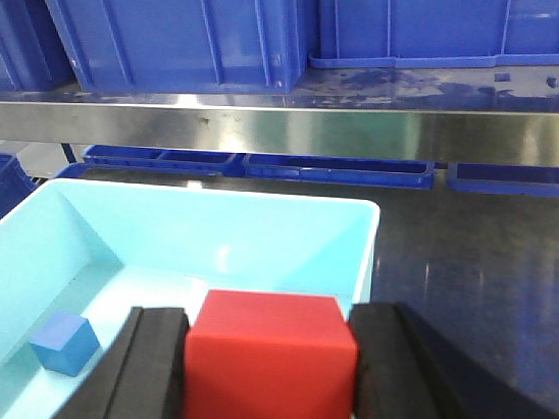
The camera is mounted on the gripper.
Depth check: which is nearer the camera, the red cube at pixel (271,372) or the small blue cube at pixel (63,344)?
The red cube
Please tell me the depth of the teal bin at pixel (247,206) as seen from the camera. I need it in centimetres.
About 42.7 cm
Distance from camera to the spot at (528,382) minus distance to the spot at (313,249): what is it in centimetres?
About -6.0 cm
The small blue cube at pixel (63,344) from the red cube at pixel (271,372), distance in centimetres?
About 35.4 cm
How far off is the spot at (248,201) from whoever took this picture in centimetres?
About 42.4 cm
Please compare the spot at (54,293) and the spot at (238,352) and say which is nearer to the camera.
The spot at (238,352)
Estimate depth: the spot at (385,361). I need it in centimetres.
About 8.8 cm
